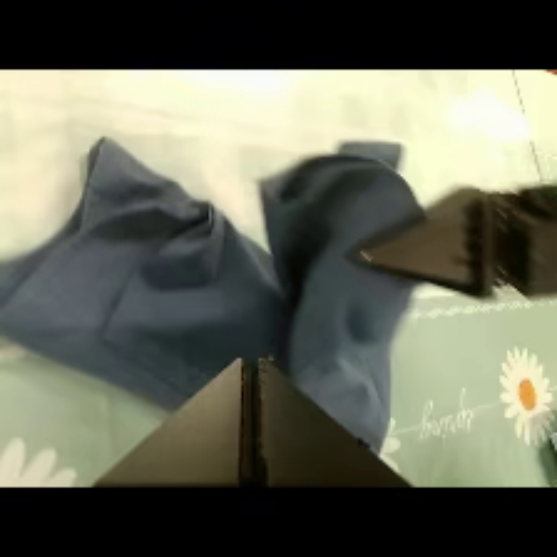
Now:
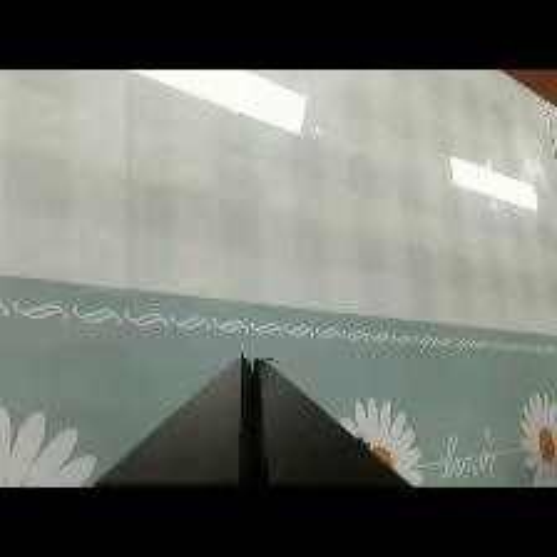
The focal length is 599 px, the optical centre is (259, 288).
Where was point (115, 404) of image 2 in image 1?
[89, 418]
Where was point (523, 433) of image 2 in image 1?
[501, 387]
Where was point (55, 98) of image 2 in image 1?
out of view
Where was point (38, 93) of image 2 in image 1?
out of view
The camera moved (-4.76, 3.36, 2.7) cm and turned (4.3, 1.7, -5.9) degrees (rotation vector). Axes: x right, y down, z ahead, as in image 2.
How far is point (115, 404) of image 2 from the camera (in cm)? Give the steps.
Same point in image 1: (89, 418)
Lens distortion: small
Corrected for the turn = (89, 418) rotated by (-4.3, -1.7, 5.9) degrees = (51, 448)
Disparity in x = 51 - 115 = -64 px
Pixels from centre = 51 - 259 = -208 px
Depth = (focal length × move right - pixels from centre × move ahead) / disparity = (599 × (-4.76) - (-208) × 2.7) / (-64) = (-2851.24 - (-561.6)) / (-64) = -2289.64 / (-64) = 35.8 cm
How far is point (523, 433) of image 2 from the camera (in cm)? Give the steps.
Same point in image 1: (501, 387)
Lens distortion: small
Corrected for the turn = (501, 387) rotated by (-4.3, -1.7, 5.9) degrees = (471, 456)
Disparity in x = 471 - 523 = -52 px
Pixels from centre = 471 - 259 = 212 px
Depth = (focal length × move right - pixels from centre × move ahead) / disparity = (599 × (-4.76) - 212 × 2.7) / (-52) = (-2851.24 - 572.4) / (-52) = -3423.64 / (-52) = 65.8 cm
